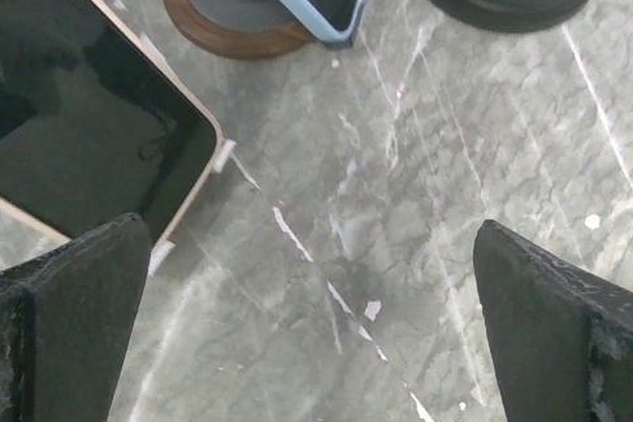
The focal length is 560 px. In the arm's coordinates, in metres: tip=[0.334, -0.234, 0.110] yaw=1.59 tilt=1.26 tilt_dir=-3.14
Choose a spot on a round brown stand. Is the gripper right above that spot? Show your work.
Round brown stand: at (263, 34)
Where the gripper would land: (307, 288)
Gap right in the picture ≈ -0.025 m
Gap up in the picture ≈ 0.121 m
Picture right, in the arm's axes = (cos(yaw), sin(yaw)) = (cos(1.59), sin(1.59)) = (-0.019, 1.000)
Picture up, in the arm's axes = (-sin(yaw), cos(yaw)) = (-1.000, -0.019)
Move = gap right × picture right + gap up × picture up = -0.025 × (-0.019, 1.000) + 0.121 × (-1.000, -0.019) = (-0.121, -0.027) m
Target = tip + move = (0.334, -0.234) + (-0.121, -0.027) = (0.213, -0.261) m
Length of the move = √((-0.121)² + (-0.027)²) = 0.124 m
Lined up (within 0.02 m)? 0.124 ≥ 0.02, so no
